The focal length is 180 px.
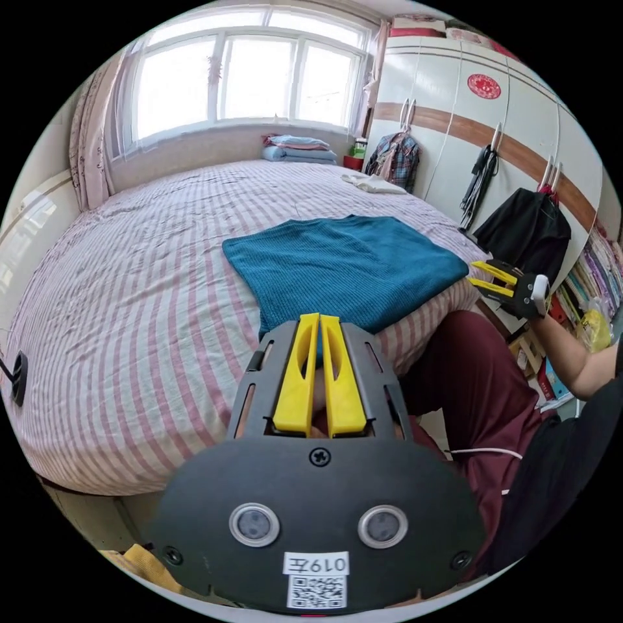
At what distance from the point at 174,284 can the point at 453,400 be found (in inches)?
36.11

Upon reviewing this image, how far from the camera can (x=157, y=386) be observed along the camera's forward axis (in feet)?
0.785

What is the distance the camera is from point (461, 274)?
52.8cm

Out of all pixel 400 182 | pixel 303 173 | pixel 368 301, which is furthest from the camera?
pixel 400 182

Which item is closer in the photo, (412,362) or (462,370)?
(462,370)

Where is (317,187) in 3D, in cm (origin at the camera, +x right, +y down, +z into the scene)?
(2.0, -83.7, 104.9)

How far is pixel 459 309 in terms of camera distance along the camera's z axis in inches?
22.66

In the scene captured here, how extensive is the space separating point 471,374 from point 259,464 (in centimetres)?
62.4

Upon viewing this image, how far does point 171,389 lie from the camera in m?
0.246

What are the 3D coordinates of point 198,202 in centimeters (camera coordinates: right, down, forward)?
(-64.6, -62.3, 79.2)

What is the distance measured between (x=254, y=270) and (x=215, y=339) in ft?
0.598

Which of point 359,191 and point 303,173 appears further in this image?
point 303,173

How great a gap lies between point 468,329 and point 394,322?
1.019 ft

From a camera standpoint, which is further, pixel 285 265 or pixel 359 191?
pixel 359 191

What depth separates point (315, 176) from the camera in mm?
1271

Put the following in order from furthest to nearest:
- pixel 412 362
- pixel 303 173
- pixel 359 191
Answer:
pixel 303 173
pixel 359 191
pixel 412 362

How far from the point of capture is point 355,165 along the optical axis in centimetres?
251.6

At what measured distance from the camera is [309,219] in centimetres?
68.6

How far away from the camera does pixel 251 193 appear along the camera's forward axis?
88.2 cm

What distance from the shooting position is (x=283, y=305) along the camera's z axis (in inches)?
13.76

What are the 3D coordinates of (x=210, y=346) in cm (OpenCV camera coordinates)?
(-19.8, 6.2, 31.4)

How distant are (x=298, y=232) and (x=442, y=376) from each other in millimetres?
701

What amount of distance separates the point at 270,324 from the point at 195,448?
0.857ft
